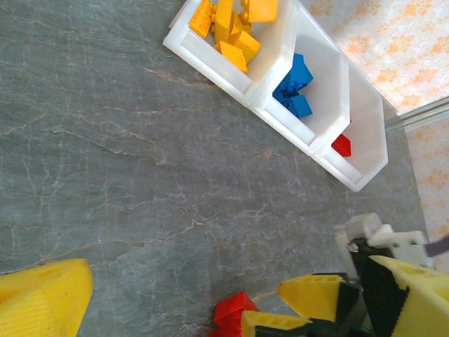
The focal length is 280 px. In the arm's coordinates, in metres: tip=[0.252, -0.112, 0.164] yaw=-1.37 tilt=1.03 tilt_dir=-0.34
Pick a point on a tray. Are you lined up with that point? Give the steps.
Tray: pixel (211, 64)
Going straight down, the gripper lands at: (93, 276)
Error right in the image: about 0.078 m
Error up in the image: about 0.215 m
Image right, in the arm's axes = (cos(yaw), sin(yaw)) = (cos(-1.37), sin(-1.37)) = (0.199, -0.980)
Image up, in the arm's axes = (-sin(yaw), cos(yaw)) = (0.980, 0.199)
Move = error right * image right + error up * image up = 0.078 * (0.199, -0.980) + 0.215 * (0.980, 0.199) = (0.226, -0.034) m
New position = tip + move = (0.252, -0.112) + (0.226, -0.034) = (0.478, -0.146) m
Length of the move = sqrt(0.226^2 + (-0.034)^2) = 0.229 m
Lined up (within 0.02 m)? 0.229 >= 0.02, so no
